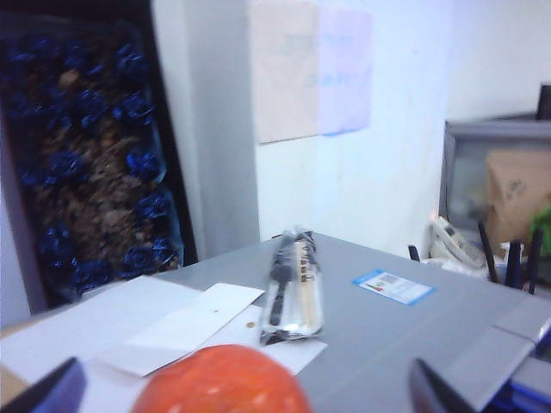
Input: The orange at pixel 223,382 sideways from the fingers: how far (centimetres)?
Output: Left by 1.3 cm
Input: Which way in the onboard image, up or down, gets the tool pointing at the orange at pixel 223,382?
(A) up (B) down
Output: (B)
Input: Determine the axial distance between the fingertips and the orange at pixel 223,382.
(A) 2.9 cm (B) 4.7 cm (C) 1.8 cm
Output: (A)
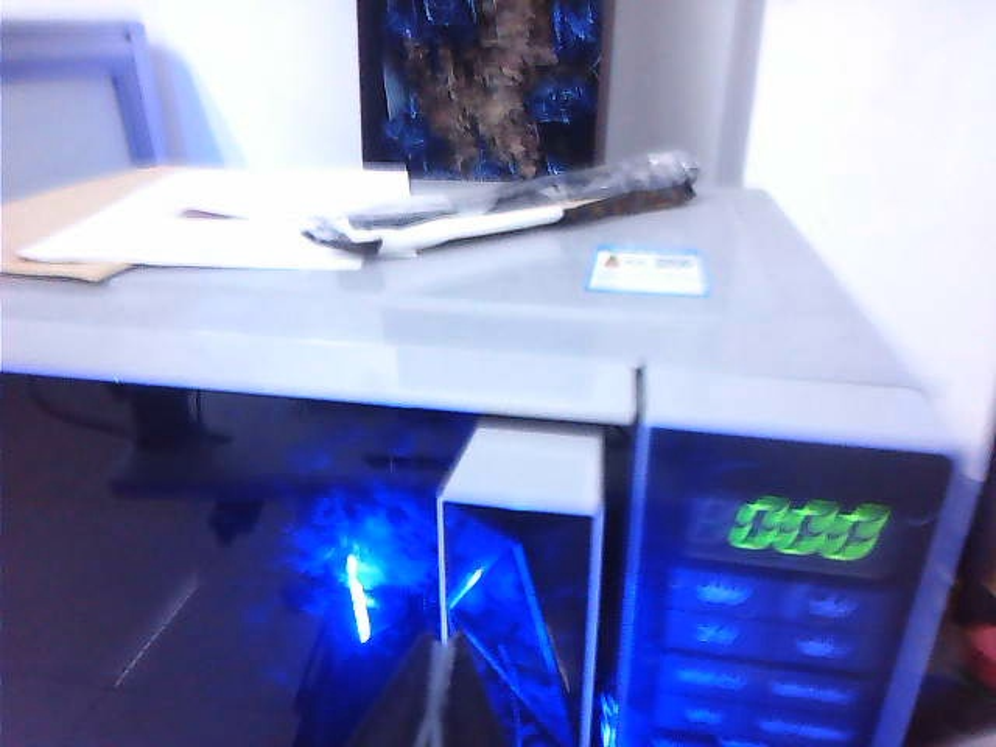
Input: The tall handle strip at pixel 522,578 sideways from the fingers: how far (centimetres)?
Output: Right by 1.1 cm
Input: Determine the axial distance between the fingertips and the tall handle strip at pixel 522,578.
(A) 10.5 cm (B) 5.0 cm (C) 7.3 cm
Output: (B)
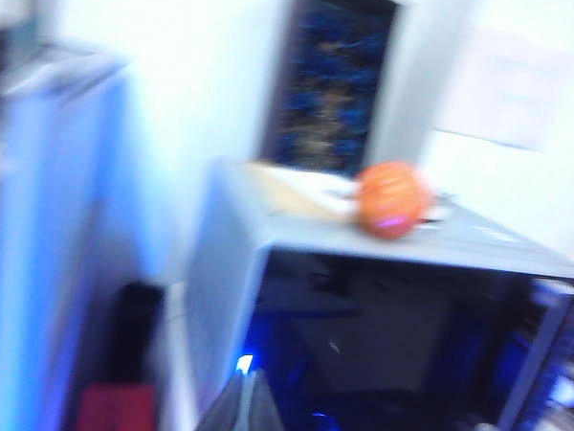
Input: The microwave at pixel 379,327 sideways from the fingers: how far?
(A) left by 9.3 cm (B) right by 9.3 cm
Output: (B)
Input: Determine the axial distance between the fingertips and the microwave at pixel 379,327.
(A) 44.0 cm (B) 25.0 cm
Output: (B)
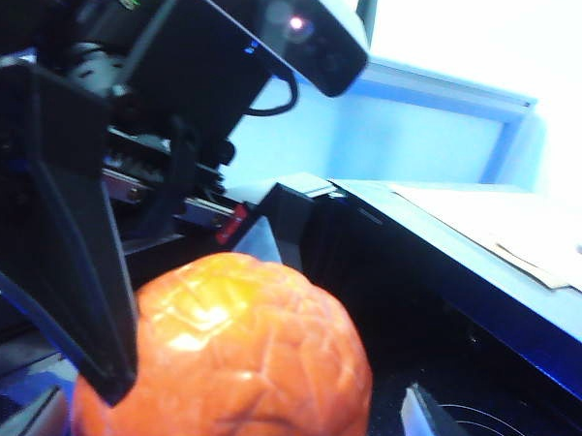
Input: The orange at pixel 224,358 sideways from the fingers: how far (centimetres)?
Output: Left by 0.2 cm
